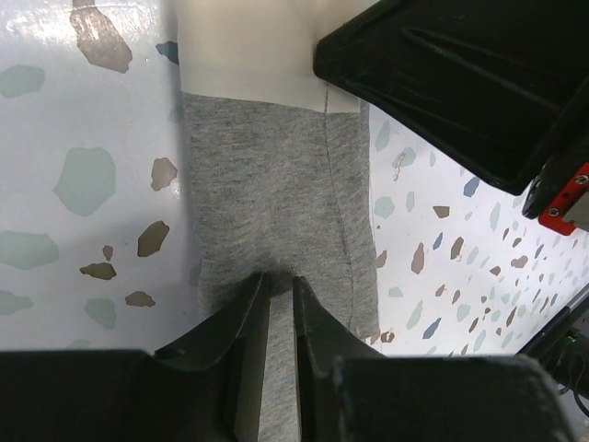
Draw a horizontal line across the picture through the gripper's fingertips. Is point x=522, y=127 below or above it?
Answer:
above
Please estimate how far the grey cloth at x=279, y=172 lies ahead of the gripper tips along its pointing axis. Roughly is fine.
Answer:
22 mm
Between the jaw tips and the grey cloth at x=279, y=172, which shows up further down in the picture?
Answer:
the jaw tips
